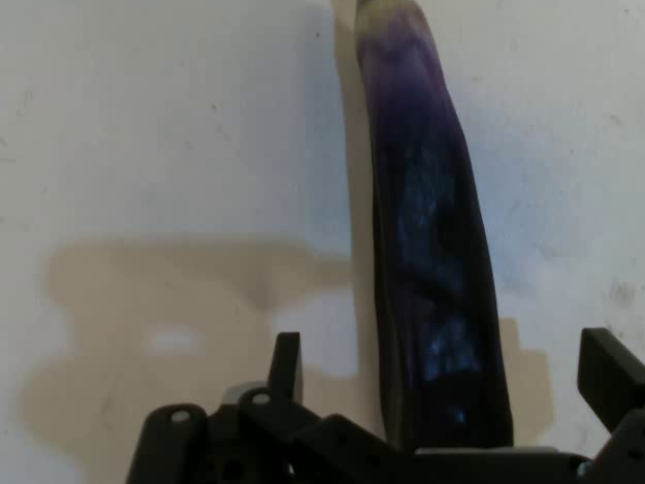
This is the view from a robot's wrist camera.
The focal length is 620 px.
Q: Along the viewing direction, how far away is pixel (202,278), in meters? Tell me briefly.
A: 0.230 meters.
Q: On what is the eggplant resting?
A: The eggplant is resting on a flat, whitish surface.
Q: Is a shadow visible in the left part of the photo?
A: Yes, a shadow is visible in the left part of the photo.
Q: Quick one: depth of the eggplant seen at (434,261), in meters? Tell me briefly.
A: Estimated at 0.193 meters.
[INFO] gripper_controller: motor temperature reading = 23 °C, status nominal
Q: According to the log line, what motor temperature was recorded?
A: 23 °C
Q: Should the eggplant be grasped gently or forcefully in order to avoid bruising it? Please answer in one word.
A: Gently
